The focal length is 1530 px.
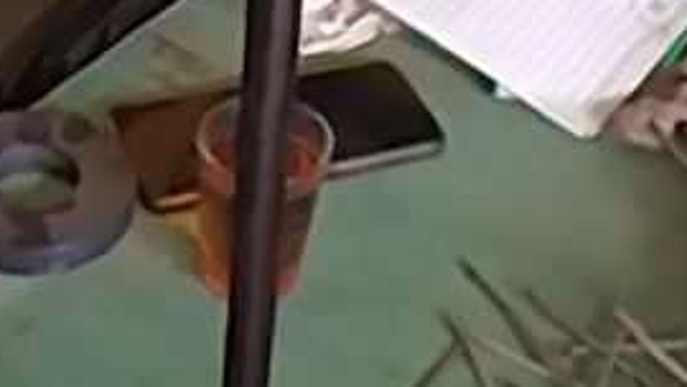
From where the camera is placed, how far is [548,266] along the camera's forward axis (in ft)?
2.412

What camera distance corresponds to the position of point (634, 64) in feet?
2.770

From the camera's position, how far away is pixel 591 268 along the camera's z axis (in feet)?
2.420

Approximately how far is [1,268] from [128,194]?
0.068m

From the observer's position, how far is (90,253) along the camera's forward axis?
70.8cm

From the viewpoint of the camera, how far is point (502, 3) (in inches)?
34.40

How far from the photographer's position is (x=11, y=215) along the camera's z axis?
2.311 ft

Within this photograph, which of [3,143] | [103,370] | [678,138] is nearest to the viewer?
[103,370]

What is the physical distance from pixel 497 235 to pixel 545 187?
47 mm

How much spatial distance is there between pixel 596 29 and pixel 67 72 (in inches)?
11.56

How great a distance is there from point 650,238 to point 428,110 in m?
0.133

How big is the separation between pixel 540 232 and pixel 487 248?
0.031 meters

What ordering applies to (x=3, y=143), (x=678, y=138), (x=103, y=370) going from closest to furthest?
(x=103, y=370) < (x=3, y=143) < (x=678, y=138)

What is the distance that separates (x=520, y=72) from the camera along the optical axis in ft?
2.807

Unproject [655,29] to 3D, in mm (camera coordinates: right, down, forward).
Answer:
(176, -92, 857)

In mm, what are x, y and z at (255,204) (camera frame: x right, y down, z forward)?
(-16, 2, 286)

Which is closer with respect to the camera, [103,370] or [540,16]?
[103,370]

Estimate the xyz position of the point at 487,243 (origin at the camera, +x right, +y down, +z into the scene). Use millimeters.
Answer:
(70, 24, 741)

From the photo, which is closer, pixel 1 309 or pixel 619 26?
pixel 1 309

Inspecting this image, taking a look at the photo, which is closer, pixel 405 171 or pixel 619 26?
pixel 405 171

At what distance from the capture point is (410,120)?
0.796 metres

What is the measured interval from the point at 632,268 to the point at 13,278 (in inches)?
11.52

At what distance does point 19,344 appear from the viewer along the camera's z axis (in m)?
0.670
